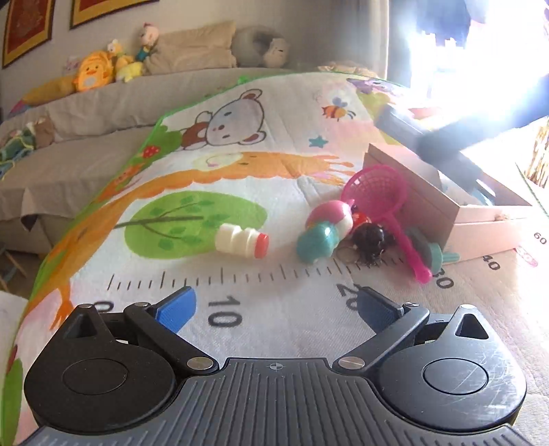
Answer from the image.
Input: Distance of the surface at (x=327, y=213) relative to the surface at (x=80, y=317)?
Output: 190 millimeters
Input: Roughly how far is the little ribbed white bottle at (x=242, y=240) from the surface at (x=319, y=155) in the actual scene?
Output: 371 millimeters
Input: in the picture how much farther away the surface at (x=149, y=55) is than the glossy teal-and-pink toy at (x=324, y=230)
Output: 820 millimeters
